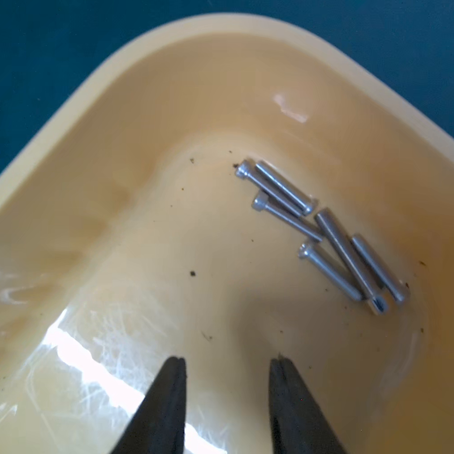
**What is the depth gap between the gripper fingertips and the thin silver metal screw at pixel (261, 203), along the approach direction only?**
2.7 inches in the pointing direction.

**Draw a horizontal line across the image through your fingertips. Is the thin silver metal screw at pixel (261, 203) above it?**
Yes.

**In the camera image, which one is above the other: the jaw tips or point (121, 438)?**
In the camera image, the jaw tips are above point (121, 438).

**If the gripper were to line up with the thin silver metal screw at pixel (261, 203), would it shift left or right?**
Right.

